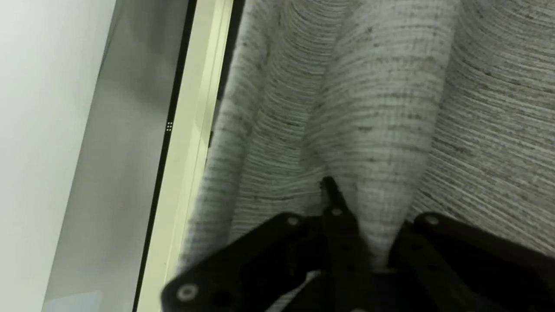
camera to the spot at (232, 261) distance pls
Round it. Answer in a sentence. Its depth is about 10 cm.
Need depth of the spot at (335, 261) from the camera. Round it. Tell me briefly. Around 9 cm.
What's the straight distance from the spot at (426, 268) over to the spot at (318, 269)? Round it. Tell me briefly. Approximately 5 cm.
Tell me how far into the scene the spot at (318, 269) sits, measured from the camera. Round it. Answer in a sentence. I'd estimate 12 cm.
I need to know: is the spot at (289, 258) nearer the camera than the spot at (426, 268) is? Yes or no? No
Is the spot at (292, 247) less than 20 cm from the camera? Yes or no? Yes
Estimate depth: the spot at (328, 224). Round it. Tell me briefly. 12 cm, roughly.
